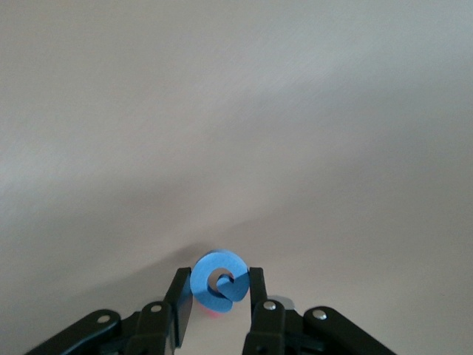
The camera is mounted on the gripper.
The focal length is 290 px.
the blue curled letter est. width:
1.3 inches
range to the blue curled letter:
5.8 inches
